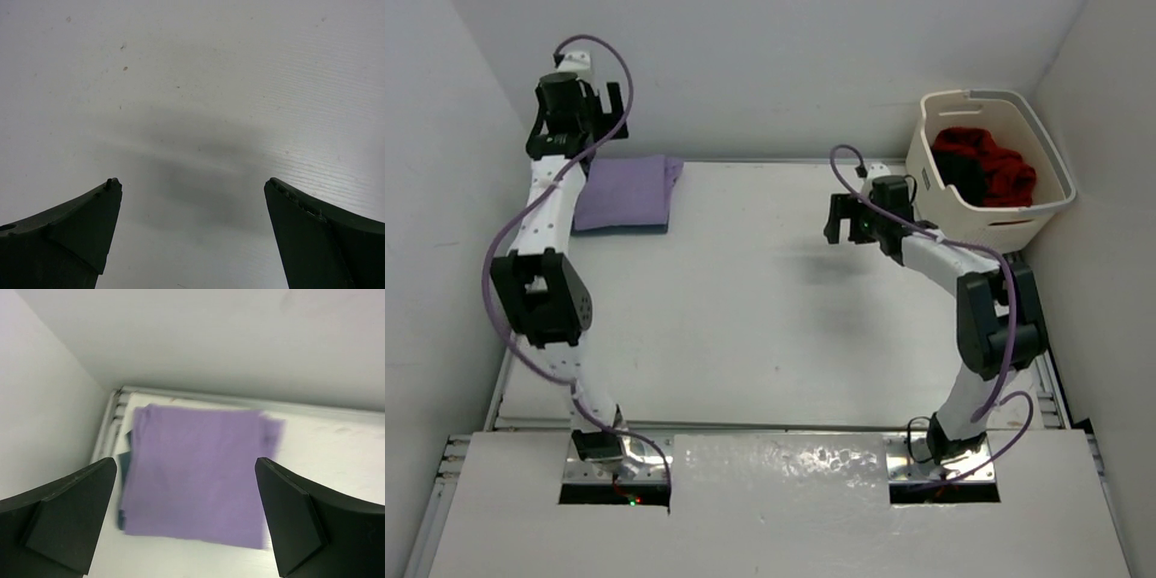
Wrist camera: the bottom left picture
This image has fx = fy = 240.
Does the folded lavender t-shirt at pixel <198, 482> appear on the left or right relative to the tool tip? My answer: right.
